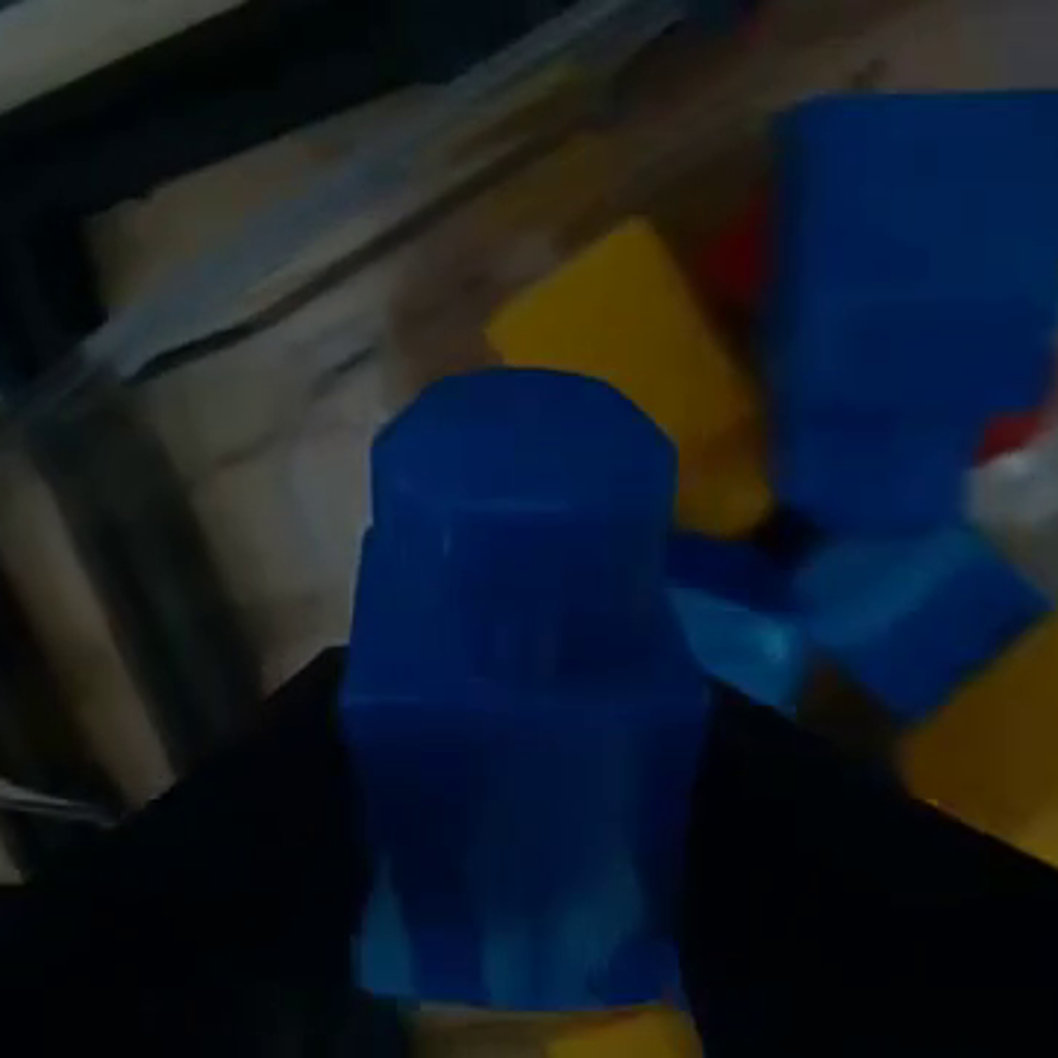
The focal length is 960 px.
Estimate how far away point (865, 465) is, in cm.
13.2
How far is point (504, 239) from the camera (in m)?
0.189
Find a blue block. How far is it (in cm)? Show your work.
Position in the image: (933, 180)
Edges: (928, 410), (944, 96)
Size in pixels = √((944 − 928)² + (410 − 96)²) = 314 px
Real size ≈ 3.8 cm
Depth = focal length × real size / size in pixels = 960 × 3.8 / 314 = 11.6 cm
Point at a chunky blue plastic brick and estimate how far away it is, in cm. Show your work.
Position in the image: (521, 689)
Edges: (347, 674), (707, 705)
Size in pixels = √((707 − 347)² + (705 − 674)²) = 361 px
Real size ≈ 3.0 cm
Depth = focal length × real size / size in pixels = 960 × 3.0 / 361 = 8.0 cm
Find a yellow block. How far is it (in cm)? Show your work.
Position in the image: (606, 321)
Edges: (561, 268), (737, 532)
Size in pixels = √((737 − 561)² + (532 − 268)²) = 317 px
Real size ≈ 5.4 cm
Depth = focal length × real size / size in pixels = 960 × 5.4 / 317 = 16.4 cm
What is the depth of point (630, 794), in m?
0.080
